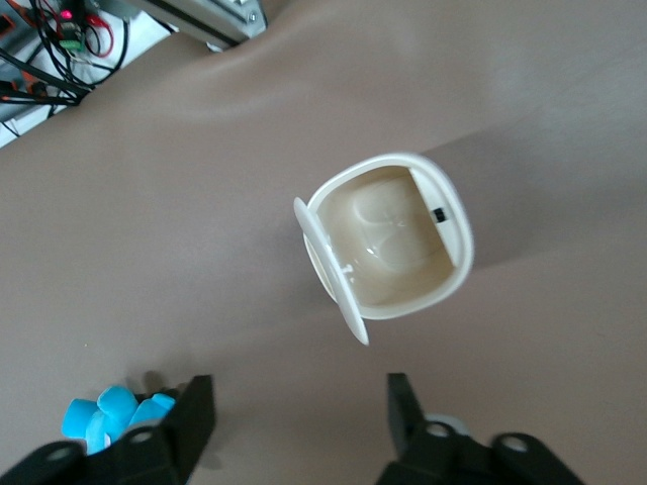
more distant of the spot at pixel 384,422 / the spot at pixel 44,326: The spot at pixel 44,326
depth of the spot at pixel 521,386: 438 millimeters
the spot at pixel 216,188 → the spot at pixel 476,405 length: 421 millimeters
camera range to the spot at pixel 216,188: 513 millimeters
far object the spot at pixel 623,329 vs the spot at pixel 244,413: The spot at pixel 244,413
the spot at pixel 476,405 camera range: 458 millimeters
